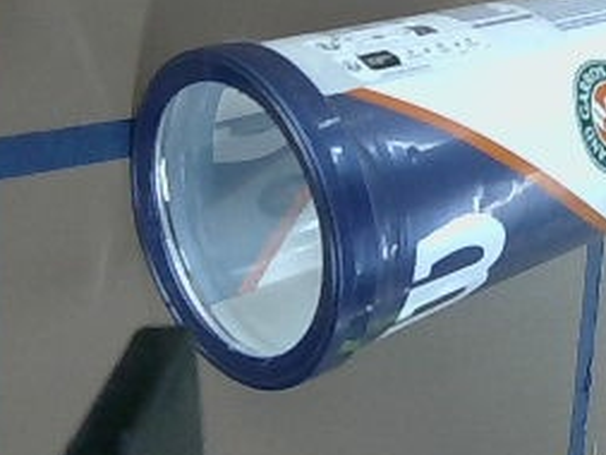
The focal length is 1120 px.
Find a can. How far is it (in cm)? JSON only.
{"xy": [334, 183], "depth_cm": 22.7}
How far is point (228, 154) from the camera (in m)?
0.268
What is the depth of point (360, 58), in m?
0.252
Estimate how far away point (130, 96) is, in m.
0.270
